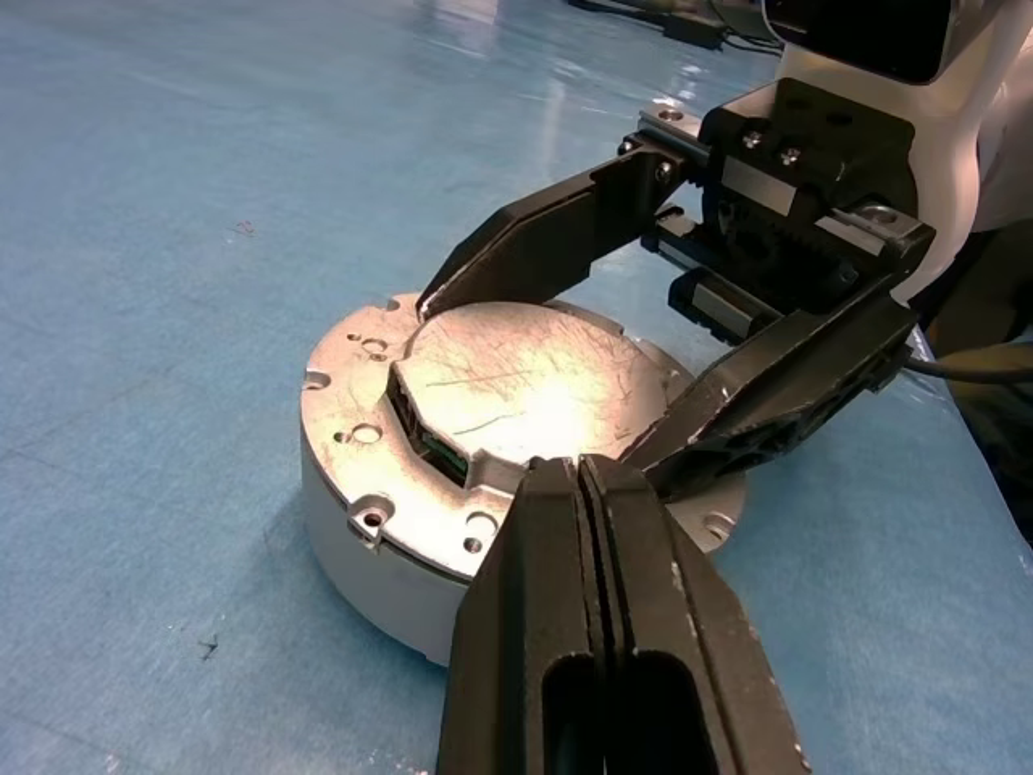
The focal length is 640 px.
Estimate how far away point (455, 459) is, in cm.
10.8
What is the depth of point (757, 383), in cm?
11.4
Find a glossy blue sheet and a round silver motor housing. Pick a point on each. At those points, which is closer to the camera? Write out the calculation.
Glossy blue sheet: at (231, 173), depth ≈ 27.1 cm
Round silver motor housing: at (428, 415), depth ≈ 11.0 cm
Depths: 11.0 < 27.1
Closer to the camera: round silver motor housing
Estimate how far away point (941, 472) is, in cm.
20.6
